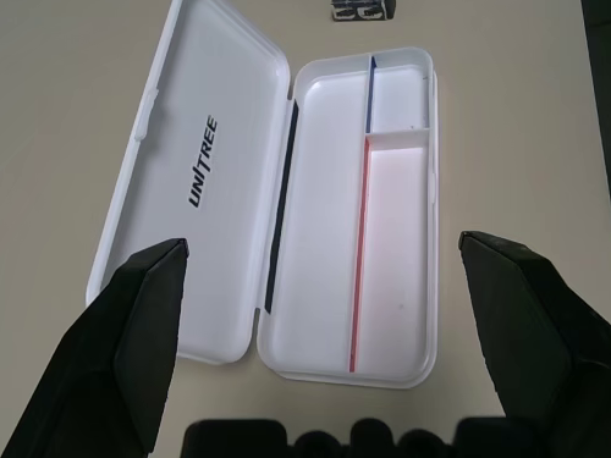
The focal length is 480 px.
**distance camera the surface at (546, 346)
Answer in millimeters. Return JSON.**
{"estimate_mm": 87}

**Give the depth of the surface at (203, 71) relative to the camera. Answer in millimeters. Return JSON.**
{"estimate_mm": 259}

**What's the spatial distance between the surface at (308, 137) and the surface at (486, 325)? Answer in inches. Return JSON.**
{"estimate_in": 8.5}

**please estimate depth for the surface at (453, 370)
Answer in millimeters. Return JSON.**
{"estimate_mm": 229}

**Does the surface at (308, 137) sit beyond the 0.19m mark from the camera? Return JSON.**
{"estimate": true}

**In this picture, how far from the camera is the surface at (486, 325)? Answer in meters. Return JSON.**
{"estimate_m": 0.111}

